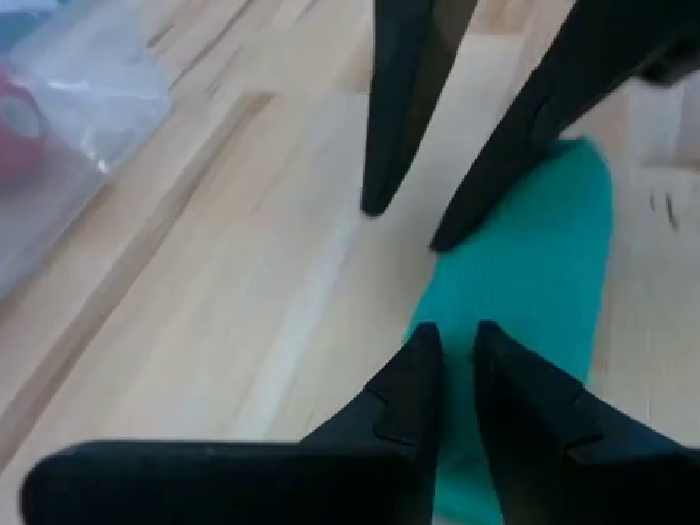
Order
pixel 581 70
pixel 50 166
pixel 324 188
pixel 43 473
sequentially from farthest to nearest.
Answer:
pixel 50 166 → pixel 324 188 → pixel 581 70 → pixel 43 473

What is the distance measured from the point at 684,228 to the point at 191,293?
0.452 ft

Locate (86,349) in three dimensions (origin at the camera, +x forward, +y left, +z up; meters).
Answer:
(0.140, 0.073, -0.024)

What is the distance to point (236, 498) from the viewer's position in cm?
3.7

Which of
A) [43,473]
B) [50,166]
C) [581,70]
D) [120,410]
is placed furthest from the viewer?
[50,166]

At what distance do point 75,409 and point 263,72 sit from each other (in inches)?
5.21

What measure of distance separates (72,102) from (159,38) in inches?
1.84

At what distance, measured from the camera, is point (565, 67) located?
0.327 ft

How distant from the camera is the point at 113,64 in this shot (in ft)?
0.689

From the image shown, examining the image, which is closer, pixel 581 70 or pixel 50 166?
pixel 581 70

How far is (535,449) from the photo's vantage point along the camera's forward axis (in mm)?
61

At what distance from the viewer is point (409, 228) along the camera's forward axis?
0.136 m

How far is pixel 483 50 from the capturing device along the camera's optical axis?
169mm

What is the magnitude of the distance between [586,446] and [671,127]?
0.405ft

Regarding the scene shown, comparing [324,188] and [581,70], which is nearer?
[581,70]

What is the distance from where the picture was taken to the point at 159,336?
0.447 feet

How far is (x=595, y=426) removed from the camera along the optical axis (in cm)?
5.7

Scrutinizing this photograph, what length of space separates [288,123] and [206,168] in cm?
3.2

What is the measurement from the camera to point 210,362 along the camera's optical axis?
0.128m

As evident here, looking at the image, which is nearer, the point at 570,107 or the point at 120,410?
the point at 570,107

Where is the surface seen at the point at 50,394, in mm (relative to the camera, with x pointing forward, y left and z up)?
(135, 80, -36)

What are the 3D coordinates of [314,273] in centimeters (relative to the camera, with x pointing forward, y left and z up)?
(13.5, 1.0, -0.3)
